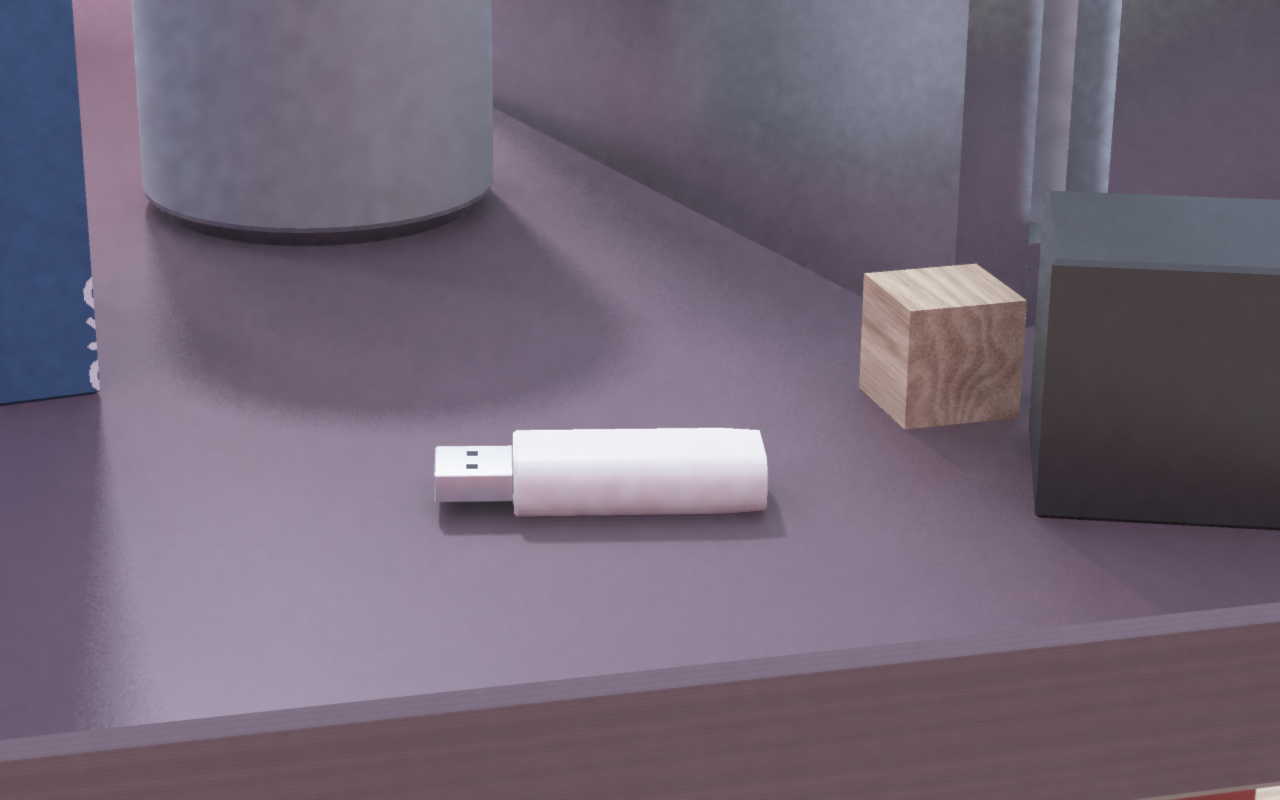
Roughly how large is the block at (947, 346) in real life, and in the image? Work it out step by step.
True span ≈ 2.8 cm
Opposite edges: (861, 343), (1023, 349)
Apparent span = √((1023 − 861)² + (349 − 343)²) = 162 px
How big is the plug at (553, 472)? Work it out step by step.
True span ≈ 5.0 cm
Opposite edges: (434, 474), (767, 470)
Apparent span = √((767 − 434)² + (474 − 470)²) = 333 px
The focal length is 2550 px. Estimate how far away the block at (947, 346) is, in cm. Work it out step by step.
Depth = focal length × true span ÷ apparent span = 2550 × 2.8 ÷ 162 = 44.1 cm
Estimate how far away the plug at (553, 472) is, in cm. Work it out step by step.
Depth = focal length × true span ÷ apparent span = 2550 × 5.0 ÷ 333 = 38.3 cm
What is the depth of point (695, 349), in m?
0.460
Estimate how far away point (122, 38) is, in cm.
69.0
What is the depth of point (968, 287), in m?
0.428
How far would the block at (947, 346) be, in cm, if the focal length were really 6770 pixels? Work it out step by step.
Depth = focal length × true span ÷ apparent span = 6770 × 2.8 ÷ 162 = 117.0 cm
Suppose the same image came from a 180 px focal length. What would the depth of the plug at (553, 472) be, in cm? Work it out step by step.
Depth = focal length × true span ÷ apparent span = 180 × 5.0 ÷ 333 = 2.7 cm
